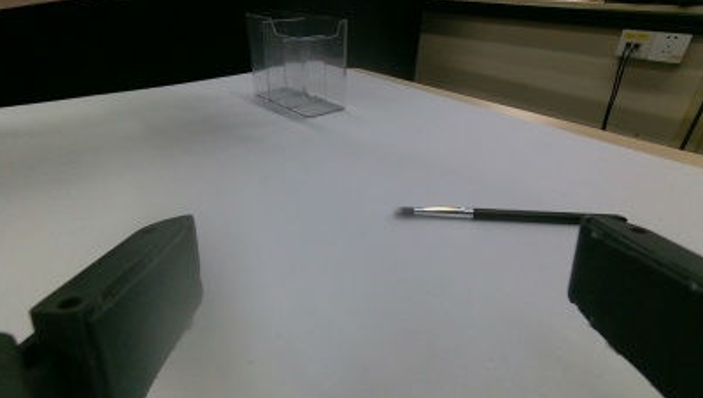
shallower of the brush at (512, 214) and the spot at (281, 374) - The spot at (281, 374).
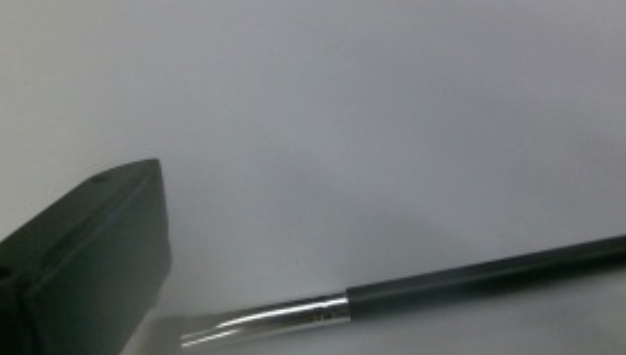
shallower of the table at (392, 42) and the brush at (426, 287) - The brush.
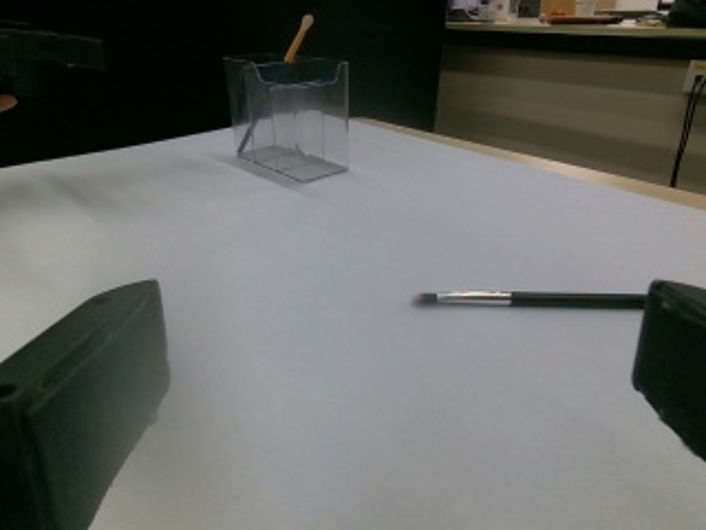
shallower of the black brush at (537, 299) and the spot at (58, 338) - The spot at (58, 338).
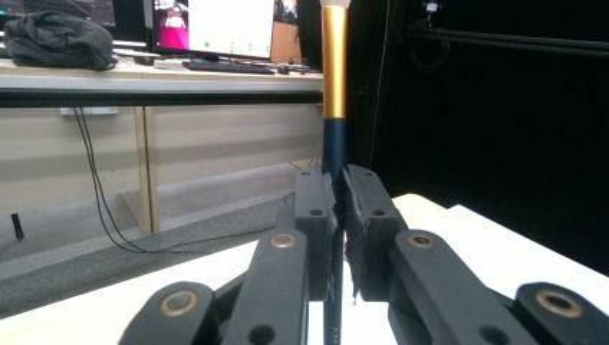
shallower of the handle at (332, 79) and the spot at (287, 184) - The handle at (332, 79).
